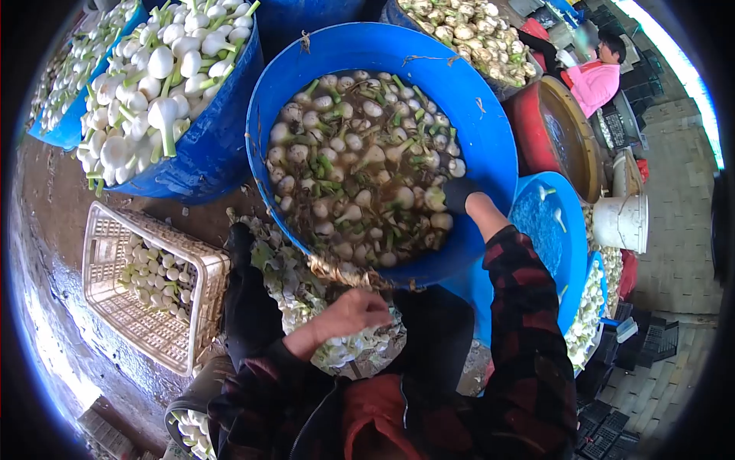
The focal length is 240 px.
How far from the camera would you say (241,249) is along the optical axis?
2.160 feet

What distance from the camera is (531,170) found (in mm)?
710

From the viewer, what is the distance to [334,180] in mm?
548

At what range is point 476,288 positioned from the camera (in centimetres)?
50.2

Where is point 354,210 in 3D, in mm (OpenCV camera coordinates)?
(-35, -40, 556)

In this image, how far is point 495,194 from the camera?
1.842 feet

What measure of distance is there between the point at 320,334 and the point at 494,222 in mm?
351

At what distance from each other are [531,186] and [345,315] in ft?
2.12

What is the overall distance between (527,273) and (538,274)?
0.062ft

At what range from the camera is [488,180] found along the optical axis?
1.896 ft

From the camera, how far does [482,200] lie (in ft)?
1.41

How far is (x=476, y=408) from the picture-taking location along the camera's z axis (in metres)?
0.18

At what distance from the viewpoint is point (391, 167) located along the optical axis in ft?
1.95

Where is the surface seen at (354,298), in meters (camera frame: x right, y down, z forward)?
(-0.022, 0.104, 0.337)

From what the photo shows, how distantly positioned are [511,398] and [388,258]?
1.434 ft

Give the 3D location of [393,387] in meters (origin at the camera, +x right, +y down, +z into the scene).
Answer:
(0.036, 0.236, 0.290)

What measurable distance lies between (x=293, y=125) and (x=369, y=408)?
581 millimetres

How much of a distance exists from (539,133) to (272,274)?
1.00 metres
